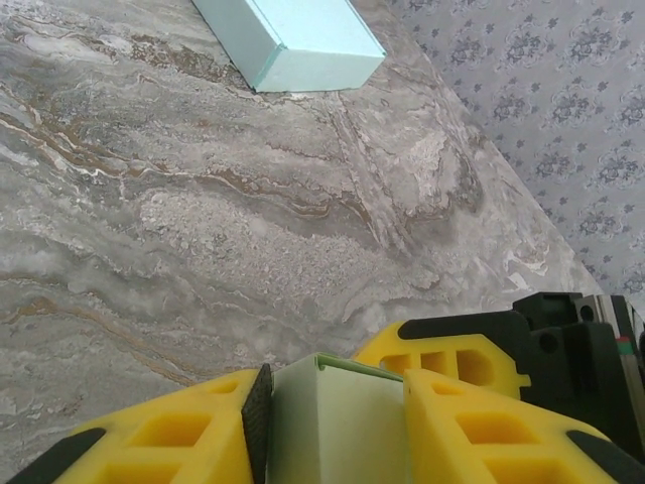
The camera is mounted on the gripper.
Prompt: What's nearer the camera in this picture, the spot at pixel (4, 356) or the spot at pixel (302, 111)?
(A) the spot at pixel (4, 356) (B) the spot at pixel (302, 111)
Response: A

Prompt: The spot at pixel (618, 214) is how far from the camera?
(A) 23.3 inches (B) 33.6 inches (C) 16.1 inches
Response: A

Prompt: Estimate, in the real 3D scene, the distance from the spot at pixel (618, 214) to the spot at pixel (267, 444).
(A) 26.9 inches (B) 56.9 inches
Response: A

